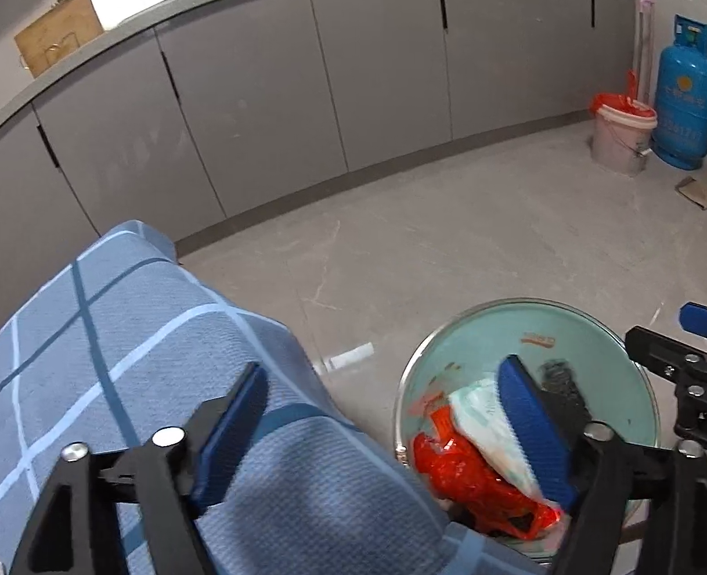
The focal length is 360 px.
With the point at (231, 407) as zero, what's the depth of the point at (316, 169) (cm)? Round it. 99
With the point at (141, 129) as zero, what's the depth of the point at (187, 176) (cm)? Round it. 15
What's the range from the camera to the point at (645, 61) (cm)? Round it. 103
